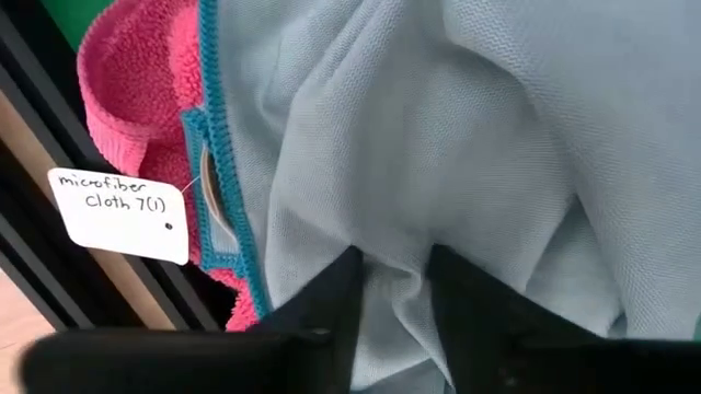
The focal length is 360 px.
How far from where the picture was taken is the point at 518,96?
97 millimetres

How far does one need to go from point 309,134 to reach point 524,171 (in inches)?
2.48

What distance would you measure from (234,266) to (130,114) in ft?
0.199

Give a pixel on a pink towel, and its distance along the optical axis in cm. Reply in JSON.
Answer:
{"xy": [137, 88], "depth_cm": 11.3}

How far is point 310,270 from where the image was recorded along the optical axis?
115 mm

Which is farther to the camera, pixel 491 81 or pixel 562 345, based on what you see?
pixel 491 81

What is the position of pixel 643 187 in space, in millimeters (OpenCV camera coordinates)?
(77, -3, 93)

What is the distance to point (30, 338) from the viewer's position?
190 mm

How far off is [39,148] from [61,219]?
0.032 metres

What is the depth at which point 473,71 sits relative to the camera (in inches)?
3.80

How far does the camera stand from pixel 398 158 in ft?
0.338

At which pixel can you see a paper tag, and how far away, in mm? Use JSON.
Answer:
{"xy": [118, 208], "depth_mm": 130}

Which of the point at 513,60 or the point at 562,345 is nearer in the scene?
the point at 562,345

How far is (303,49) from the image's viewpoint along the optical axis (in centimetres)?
10.1

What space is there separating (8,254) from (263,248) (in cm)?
11.7

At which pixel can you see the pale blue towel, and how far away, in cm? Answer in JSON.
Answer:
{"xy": [460, 143], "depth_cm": 10.3}

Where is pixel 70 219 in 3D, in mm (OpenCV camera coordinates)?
(-109, 7, 135)

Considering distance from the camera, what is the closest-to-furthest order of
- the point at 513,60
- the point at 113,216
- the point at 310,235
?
the point at 513,60 → the point at 310,235 → the point at 113,216

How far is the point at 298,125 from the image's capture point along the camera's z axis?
0.325 feet

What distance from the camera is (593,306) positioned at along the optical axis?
113 millimetres
